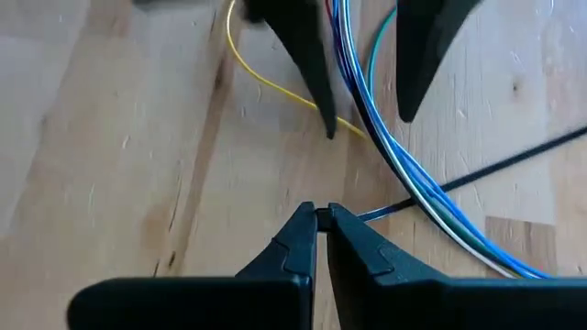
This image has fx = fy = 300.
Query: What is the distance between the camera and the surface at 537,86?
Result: It's about 19.8 cm away.
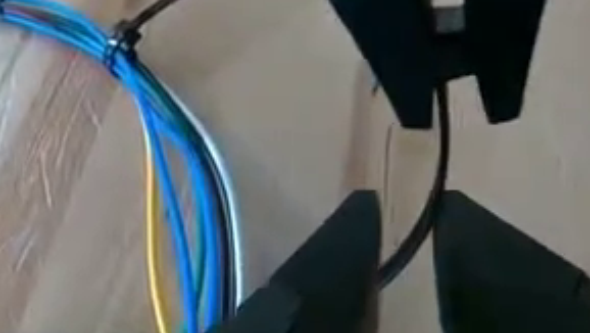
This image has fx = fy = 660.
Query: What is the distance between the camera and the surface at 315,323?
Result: It's about 6.4 cm away.
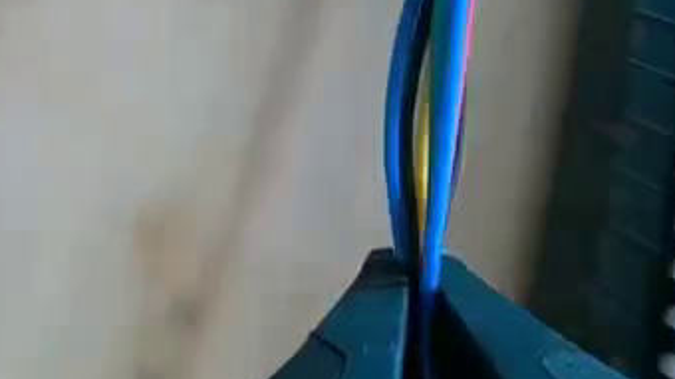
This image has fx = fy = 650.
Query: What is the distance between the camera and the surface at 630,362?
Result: It's about 19.9 cm away.
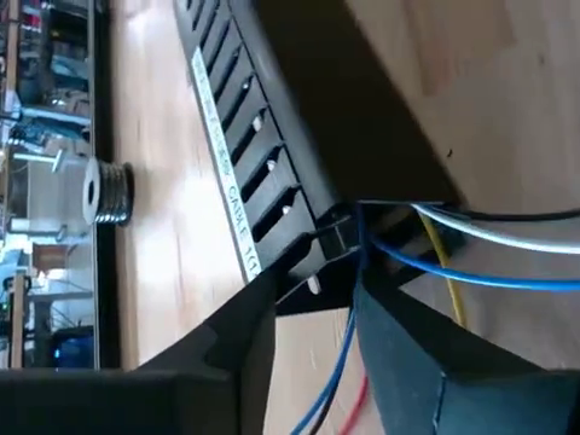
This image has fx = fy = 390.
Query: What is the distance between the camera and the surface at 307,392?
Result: It's about 17.8 cm away.
